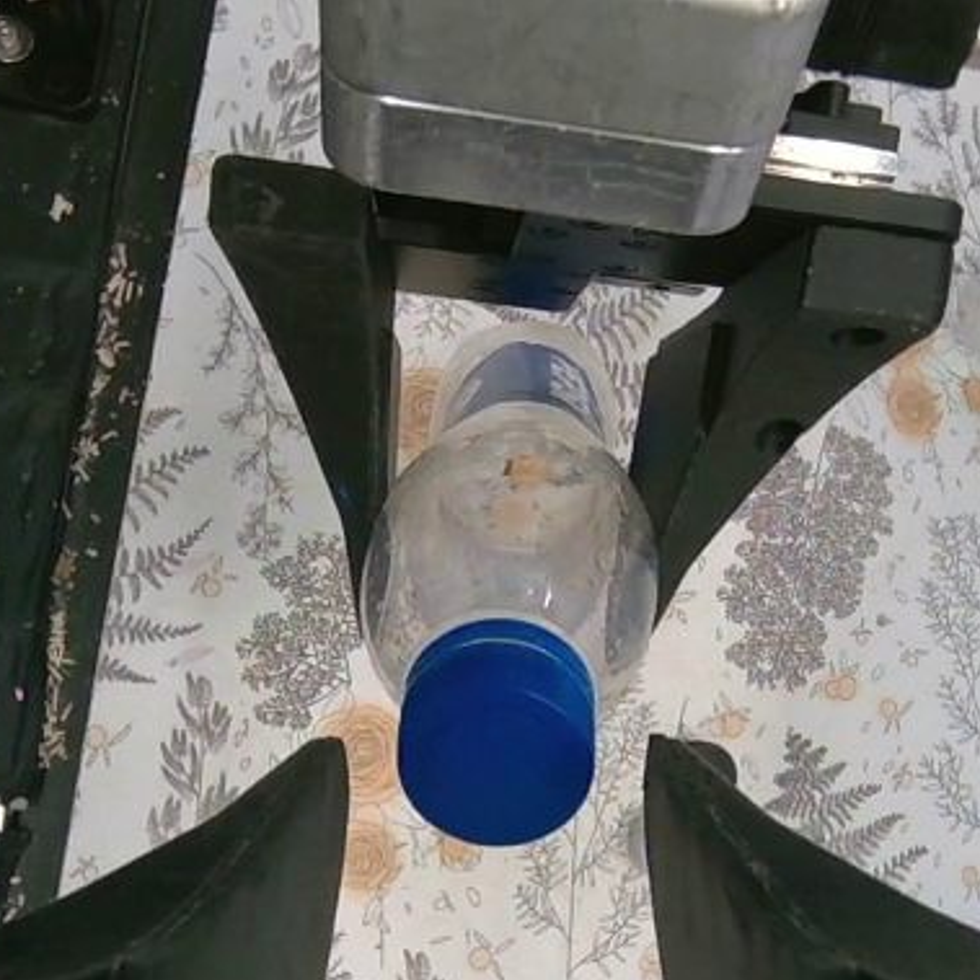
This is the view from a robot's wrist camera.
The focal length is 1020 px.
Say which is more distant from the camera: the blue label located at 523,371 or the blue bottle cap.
The blue label.
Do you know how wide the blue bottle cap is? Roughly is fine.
3 centimetres.
